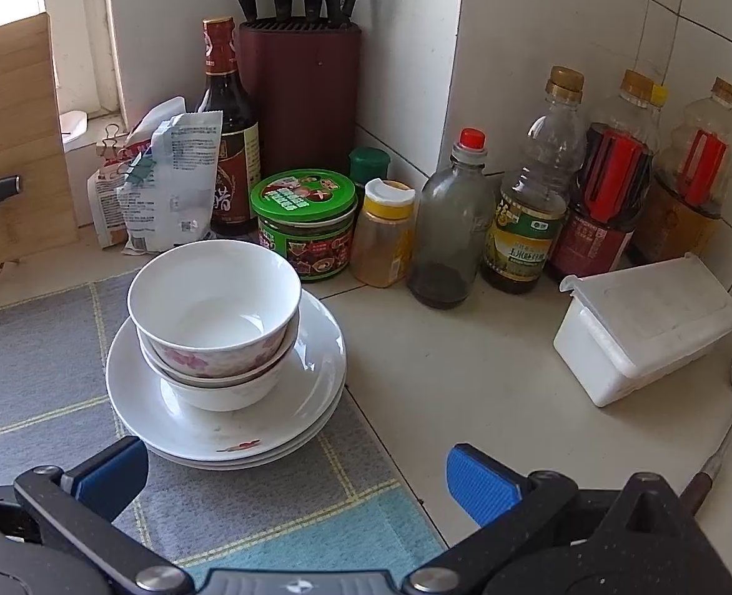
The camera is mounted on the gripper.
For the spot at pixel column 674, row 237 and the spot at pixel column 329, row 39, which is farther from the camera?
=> spot at pixel column 674, row 237
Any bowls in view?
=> yes
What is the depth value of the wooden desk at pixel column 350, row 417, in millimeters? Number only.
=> no wooden desk in this image
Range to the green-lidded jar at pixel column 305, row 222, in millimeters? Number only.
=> 413
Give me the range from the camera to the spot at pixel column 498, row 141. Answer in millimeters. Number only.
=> 422
